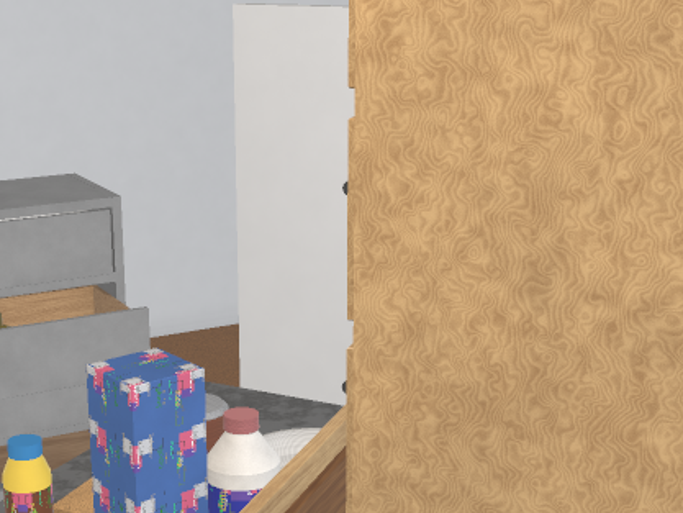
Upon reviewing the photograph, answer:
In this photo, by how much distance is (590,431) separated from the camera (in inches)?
30.19

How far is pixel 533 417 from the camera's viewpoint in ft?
2.55

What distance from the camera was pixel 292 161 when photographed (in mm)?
1600

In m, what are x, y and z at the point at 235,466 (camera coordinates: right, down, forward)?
(-0.088, 0.174, 1.096)

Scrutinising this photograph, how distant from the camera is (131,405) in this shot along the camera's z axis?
1.04 meters

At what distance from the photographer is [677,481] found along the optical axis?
75.7 cm

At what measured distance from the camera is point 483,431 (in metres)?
0.79

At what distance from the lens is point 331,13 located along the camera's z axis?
5.038 ft

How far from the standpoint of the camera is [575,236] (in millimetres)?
743

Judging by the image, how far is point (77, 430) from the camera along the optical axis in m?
2.51
